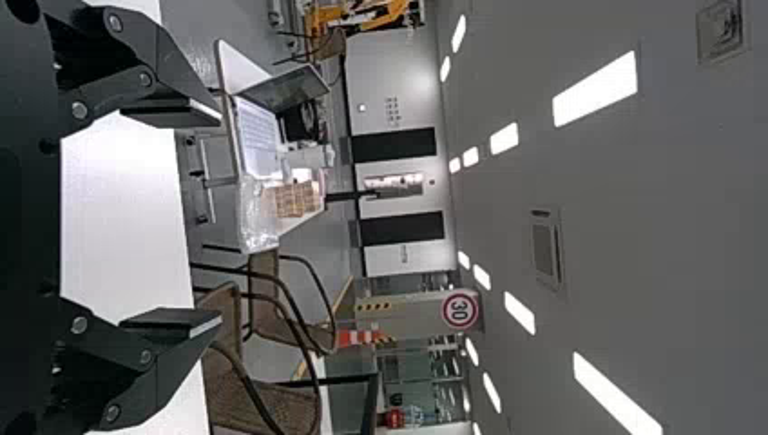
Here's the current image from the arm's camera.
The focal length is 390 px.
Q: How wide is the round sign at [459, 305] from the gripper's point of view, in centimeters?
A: 43.2 centimeters.
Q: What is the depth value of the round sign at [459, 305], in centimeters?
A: 488.8 centimeters.
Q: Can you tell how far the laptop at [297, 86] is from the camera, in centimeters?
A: 123.1 centimeters.
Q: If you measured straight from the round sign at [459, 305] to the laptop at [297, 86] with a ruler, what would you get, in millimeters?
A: 4124 millimeters.
